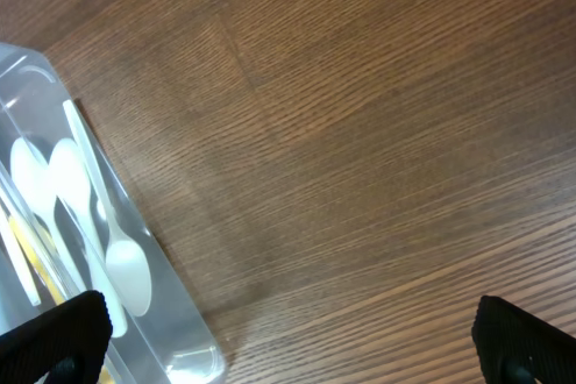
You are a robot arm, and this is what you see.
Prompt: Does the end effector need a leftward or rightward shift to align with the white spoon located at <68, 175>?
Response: left

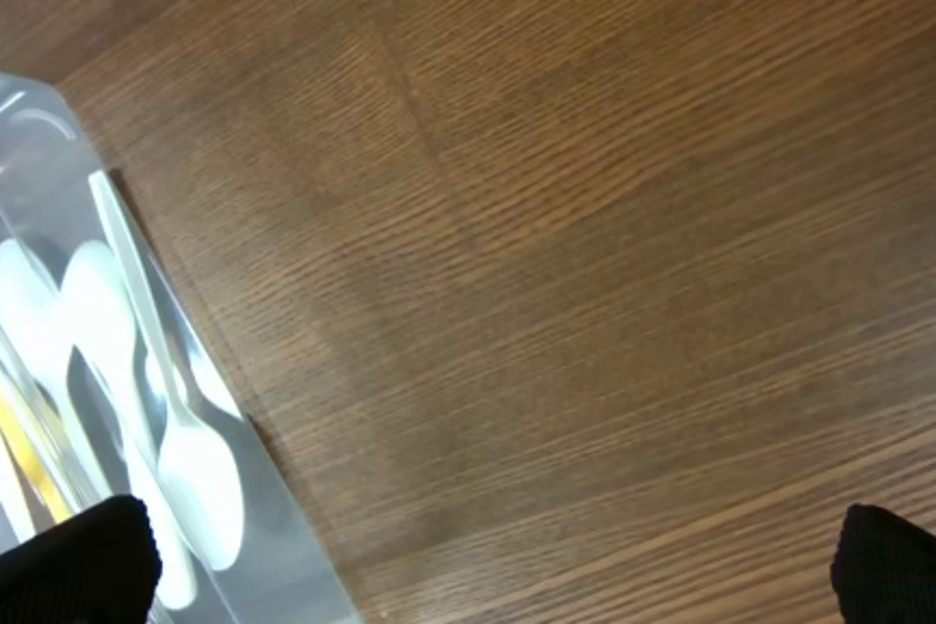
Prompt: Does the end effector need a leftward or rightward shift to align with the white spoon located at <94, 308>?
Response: left

